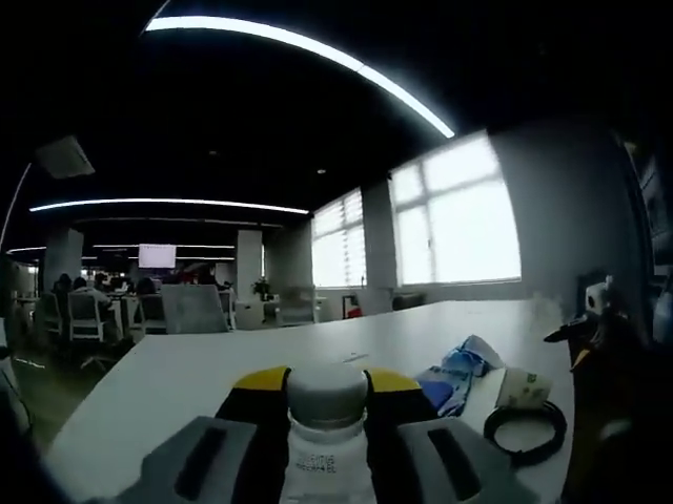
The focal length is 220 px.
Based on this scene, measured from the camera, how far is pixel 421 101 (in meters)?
1.50

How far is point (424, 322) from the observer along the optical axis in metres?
1.04

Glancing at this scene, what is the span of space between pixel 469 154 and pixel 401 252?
169.9cm

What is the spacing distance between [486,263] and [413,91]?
6.636 ft

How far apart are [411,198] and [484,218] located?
3.718 ft

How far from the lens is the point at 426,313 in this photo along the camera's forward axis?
1.33 m

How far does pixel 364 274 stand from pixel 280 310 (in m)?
1.65

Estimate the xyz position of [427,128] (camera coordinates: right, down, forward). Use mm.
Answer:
(1266, -1875, 2377)

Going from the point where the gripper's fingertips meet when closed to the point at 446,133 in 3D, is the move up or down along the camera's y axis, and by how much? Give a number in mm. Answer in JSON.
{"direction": "up", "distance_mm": 1549}

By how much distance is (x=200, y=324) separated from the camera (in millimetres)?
1186

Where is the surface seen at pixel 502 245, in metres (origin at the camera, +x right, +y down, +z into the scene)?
(1.826, -0.246, 1.899)

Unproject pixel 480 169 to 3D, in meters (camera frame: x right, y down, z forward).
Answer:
(1.736, -1.165, 2.030)

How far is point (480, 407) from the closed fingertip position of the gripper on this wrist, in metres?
0.32

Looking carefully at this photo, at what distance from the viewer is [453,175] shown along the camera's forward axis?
2.34m

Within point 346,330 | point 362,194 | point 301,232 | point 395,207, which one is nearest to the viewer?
point 346,330

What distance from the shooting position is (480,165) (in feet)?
6.62

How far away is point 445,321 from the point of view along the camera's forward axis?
0.99 meters

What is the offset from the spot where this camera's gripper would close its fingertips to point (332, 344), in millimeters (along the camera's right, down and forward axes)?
(1, 225, 640)

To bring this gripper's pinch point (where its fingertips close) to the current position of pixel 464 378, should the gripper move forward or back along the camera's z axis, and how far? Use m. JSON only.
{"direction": "forward", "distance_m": 0.216}

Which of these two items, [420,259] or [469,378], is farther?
[420,259]

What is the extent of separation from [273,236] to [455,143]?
16.514ft

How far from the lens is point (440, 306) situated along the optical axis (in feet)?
5.14

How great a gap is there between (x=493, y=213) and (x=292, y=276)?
189.79 inches

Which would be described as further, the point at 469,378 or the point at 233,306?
the point at 233,306

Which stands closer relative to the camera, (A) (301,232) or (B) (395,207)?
(B) (395,207)

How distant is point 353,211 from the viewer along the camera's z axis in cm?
398.7

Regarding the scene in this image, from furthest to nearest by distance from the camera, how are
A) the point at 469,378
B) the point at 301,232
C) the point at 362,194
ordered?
the point at 301,232 > the point at 362,194 > the point at 469,378
